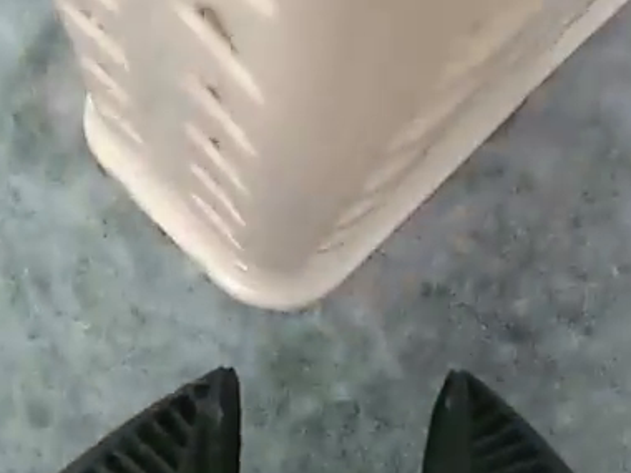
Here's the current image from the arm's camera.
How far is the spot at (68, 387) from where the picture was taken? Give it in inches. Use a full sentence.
The depth of the spot at (68, 387) is 6.1 in.
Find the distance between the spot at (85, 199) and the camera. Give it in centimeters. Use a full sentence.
From the viewpoint of this photo, the spot at (85, 199) is 16.6 cm away.
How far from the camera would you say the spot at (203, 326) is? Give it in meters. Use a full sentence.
The estimated depth of the spot at (203, 326) from the camera is 0.161 m.
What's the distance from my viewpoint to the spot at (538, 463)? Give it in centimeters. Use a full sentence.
The depth of the spot at (538, 463) is 10.7 cm.
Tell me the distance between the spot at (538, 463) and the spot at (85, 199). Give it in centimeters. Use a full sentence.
The direct distance between the spot at (538, 463) and the spot at (85, 199) works out to 10.9 cm.
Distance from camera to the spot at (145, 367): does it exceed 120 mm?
Yes
